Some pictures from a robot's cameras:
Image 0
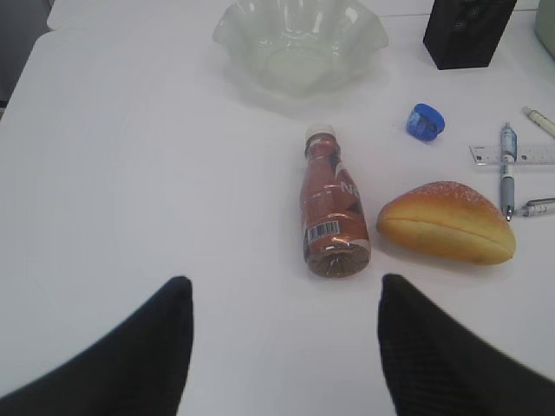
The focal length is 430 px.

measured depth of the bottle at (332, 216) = 35.8 centimetres
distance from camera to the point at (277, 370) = 33.8 centimetres
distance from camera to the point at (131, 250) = 40.2 centimetres
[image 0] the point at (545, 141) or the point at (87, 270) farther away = the point at (545, 141)
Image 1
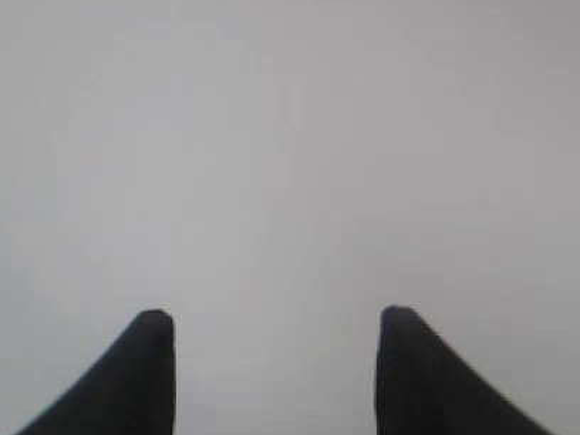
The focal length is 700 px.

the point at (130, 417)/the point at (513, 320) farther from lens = the point at (513, 320)
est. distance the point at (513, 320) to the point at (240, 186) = 13.6 centimetres
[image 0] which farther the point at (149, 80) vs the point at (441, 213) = the point at (149, 80)
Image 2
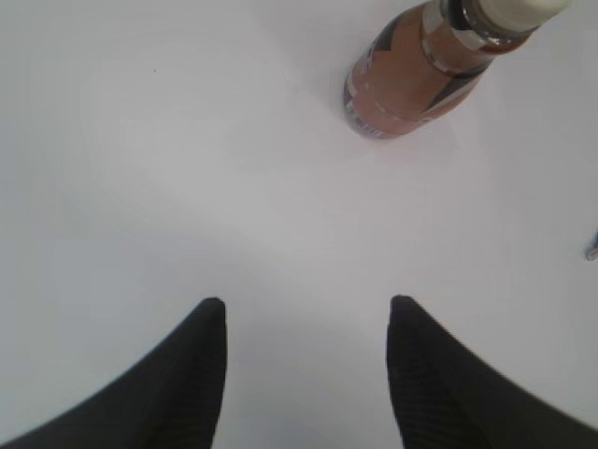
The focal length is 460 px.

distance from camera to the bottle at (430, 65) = 20.7 centimetres
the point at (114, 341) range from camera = 27.2 centimetres
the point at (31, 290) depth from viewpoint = 26.6 centimetres
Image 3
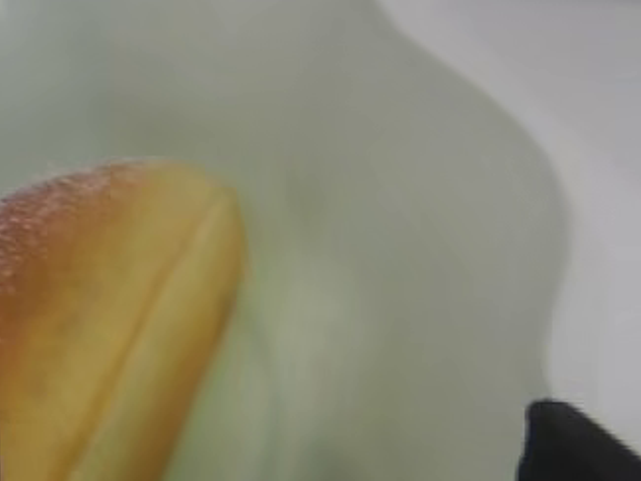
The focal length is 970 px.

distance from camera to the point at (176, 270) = 20.9 centimetres
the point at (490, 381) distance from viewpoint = 22.1 centimetres
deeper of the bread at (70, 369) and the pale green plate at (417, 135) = the pale green plate
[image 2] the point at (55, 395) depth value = 26.5 centimetres
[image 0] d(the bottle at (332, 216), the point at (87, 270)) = 22.7 centimetres
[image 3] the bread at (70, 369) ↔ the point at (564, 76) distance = 13.5 centimetres
